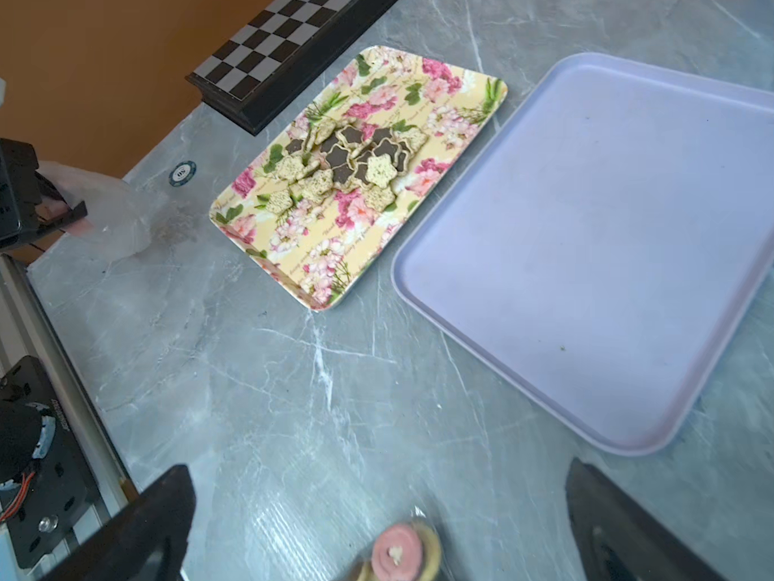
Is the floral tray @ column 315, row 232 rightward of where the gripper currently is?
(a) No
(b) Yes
(a) No
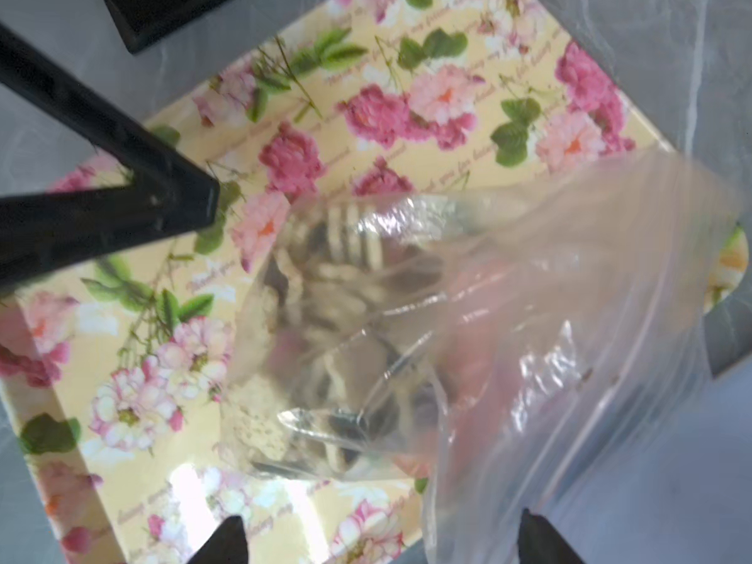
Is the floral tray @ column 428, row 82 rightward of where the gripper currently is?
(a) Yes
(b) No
(a) Yes
